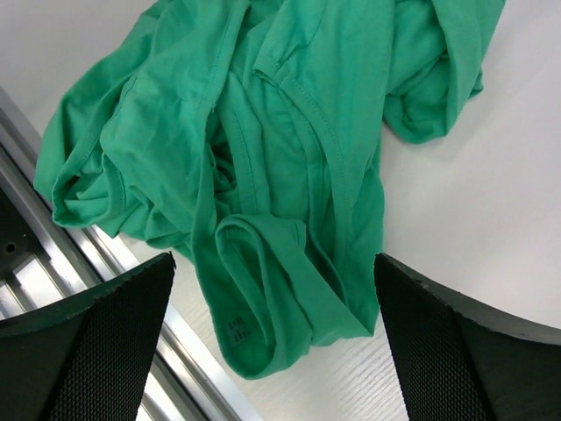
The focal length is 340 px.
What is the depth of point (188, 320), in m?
0.25
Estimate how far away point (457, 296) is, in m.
0.10
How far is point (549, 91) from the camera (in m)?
0.26
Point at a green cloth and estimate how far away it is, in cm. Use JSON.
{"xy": [219, 140], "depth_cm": 22.1}
